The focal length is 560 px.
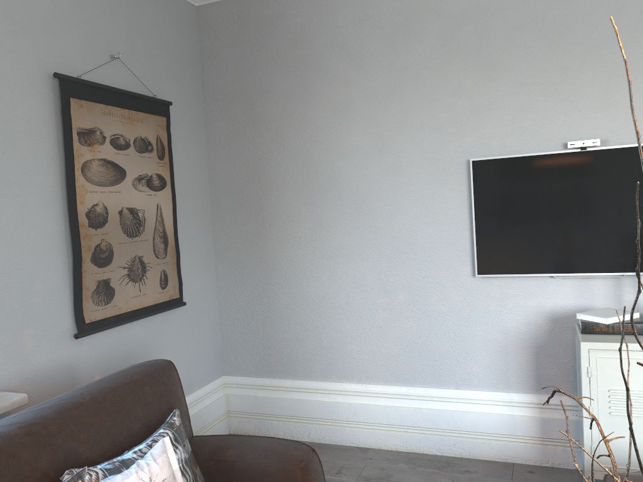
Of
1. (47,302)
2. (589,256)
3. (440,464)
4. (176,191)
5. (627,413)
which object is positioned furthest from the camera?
(176,191)

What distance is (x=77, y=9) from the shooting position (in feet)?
8.27

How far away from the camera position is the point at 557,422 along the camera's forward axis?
109 inches

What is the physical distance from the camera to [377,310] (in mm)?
3122

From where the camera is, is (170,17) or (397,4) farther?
(170,17)

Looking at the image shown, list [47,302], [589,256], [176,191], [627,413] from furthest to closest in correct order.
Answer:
1. [176,191]
2. [589,256]
3. [47,302]
4. [627,413]

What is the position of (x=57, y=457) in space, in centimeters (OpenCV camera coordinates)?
(-74, 62, 157)

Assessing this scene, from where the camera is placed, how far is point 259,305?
3.40m

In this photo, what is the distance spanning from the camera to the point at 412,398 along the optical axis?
306cm

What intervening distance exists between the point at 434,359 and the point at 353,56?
1.72 m

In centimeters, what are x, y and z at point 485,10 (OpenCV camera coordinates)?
(83, -114, 280)

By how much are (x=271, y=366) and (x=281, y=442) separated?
4.69ft

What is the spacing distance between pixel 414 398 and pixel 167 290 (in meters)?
1.46

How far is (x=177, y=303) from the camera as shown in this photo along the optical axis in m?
3.06

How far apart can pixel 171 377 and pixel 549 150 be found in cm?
204

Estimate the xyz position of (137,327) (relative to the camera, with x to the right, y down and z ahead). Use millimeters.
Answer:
(-928, 456, 2803)

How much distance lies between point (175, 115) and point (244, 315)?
4.13 ft

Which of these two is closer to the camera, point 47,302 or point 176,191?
point 47,302

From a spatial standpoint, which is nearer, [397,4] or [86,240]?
[86,240]

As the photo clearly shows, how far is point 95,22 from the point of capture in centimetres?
262

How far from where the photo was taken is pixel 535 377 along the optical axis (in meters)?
2.84

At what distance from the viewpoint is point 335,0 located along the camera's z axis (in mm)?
3086

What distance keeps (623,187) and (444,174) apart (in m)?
0.83
